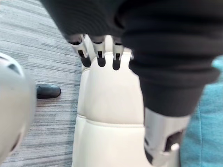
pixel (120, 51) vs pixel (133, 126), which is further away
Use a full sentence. Depth comparison of pixel (120, 51) and pixel (133, 126): the farther is pixel (133, 126).
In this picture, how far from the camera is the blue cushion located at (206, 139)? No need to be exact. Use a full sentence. Looking through the camera, the blue cushion located at (206, 139) is about 23 cm away.
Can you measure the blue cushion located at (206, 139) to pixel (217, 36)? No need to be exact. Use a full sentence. The segment joining the blue cushion located at (206, 139) and pixel (217, 36) has a length of 28 cm.
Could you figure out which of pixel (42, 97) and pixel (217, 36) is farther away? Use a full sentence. Measured from the camera, the farther of pixel (42, 97) and pixel (217, 36) is pixel (42, 97).
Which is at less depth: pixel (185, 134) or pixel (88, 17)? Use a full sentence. When pixel (185, 134) and pixel (88, 17) are compared by distance to the camera, the closer is pixel (88, 17).
